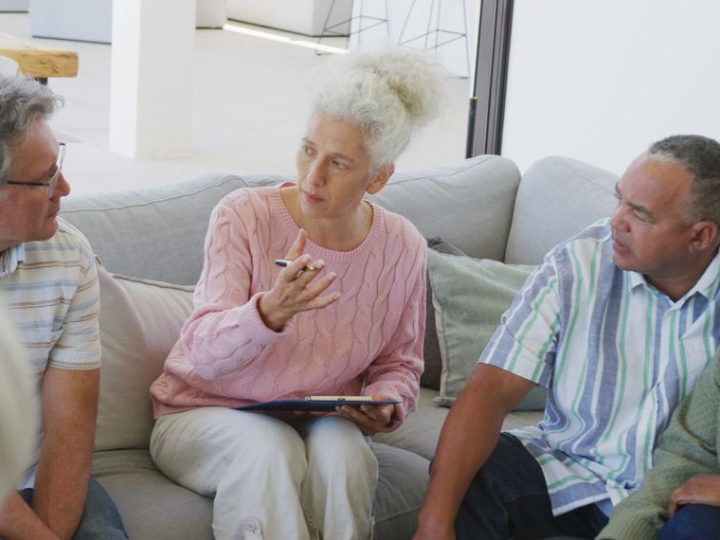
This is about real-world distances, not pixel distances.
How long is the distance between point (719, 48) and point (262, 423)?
2800 millimetres

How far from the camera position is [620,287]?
2.26m

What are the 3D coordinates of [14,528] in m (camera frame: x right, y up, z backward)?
(-0.57, -0.42, -1.93)

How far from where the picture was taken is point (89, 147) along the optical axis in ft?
22.3

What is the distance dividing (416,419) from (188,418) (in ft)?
2.27

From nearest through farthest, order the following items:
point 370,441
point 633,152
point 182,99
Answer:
point 370,441, point 633,152, point 182,99

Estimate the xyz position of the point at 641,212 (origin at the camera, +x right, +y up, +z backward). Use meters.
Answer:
(0.53, 0.11, -2.18)

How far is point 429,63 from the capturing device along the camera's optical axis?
2428 millimetres

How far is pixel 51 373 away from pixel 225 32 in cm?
1009

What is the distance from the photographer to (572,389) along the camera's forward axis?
2272 millimetres

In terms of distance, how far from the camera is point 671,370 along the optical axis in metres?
2.22

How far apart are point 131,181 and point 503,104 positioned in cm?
207

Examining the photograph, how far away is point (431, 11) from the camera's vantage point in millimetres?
9524

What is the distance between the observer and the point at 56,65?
15.5 feet

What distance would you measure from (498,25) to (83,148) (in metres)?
2.80

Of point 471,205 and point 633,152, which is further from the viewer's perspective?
point 633,152

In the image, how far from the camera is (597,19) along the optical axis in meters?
4.70

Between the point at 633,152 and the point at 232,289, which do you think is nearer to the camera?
the point at 232,289

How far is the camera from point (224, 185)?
2.86m

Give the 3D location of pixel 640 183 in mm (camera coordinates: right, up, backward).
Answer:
(527, 163, -2196)

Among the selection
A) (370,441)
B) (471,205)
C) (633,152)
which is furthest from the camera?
(633,152)

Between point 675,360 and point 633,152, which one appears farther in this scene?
point 633,152

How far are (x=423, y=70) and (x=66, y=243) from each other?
81cm
